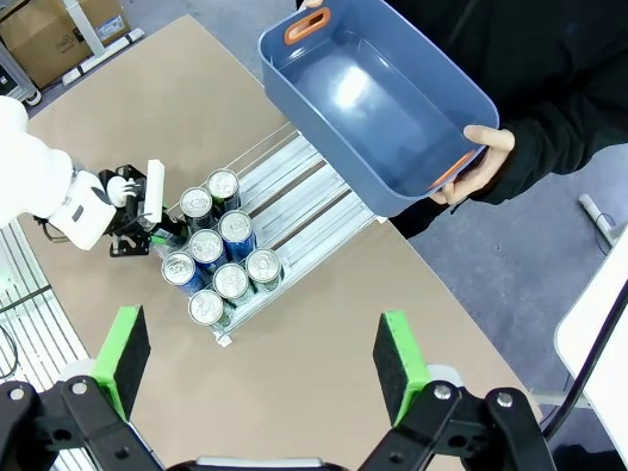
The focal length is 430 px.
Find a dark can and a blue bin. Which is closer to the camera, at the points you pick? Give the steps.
Dark can: pixel (196, 200), depth: about 68.1 cm
Blue bin: pixel (365, 85), depth: about 60.1 cm
Comparison: 60.1 < 68.1
Closer: blue bin
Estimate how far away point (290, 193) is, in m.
0.799
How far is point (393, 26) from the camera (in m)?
0.541
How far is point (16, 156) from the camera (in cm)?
41.2
